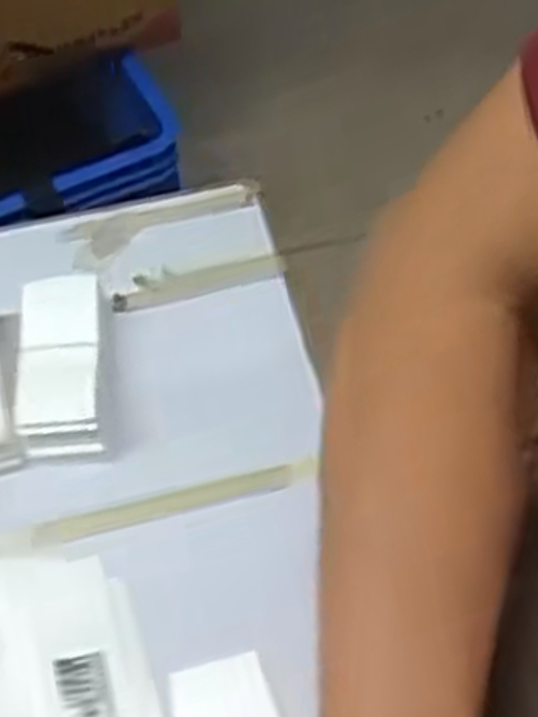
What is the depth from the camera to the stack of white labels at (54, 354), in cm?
49.0
